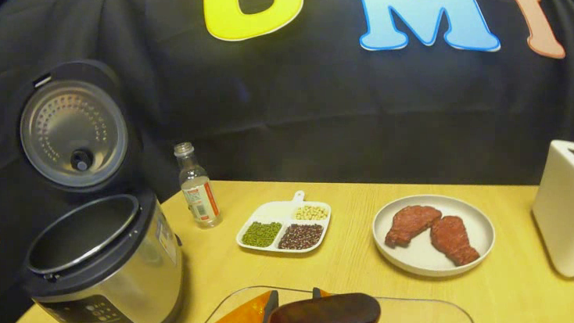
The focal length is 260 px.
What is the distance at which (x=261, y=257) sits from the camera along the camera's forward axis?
0.41 m

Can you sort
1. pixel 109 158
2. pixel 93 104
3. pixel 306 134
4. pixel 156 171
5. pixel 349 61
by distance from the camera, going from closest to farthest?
1. pixel 93 104
2. pixel 109 158
3. pixel 349 61
4. pixel 306 134
5. pixel 156 171

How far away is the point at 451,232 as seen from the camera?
0.34 m

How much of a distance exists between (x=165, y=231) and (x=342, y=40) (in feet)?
1.88

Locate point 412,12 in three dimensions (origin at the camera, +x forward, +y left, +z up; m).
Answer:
(0.443, -0.287, 0.418)

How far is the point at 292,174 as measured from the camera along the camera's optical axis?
2.284ft

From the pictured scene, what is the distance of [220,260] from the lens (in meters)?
0.41

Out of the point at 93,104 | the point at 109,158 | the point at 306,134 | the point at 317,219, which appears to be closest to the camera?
the point at 93,104

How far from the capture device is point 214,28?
0.57 metres

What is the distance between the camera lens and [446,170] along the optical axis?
556 mm

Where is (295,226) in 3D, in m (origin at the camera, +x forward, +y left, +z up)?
(0.459, -0.015, -0.139)

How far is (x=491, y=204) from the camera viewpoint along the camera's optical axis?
15.60 inches

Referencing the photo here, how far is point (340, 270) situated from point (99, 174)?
427mm

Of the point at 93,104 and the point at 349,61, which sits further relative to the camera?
the point at 349,61

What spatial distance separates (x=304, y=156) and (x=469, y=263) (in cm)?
49.1

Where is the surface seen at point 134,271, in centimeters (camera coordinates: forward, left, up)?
(22.0, 17.7, -13.5)

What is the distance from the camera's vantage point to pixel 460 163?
1.763ft

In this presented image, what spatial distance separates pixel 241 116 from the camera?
66.9 cm

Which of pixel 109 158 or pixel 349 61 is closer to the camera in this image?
pixel 109 158

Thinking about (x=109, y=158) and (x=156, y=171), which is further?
(x=156, y=171)

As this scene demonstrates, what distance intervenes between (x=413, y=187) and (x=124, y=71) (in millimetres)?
954

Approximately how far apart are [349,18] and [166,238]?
63.4cm

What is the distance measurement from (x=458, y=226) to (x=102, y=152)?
60.3 cm
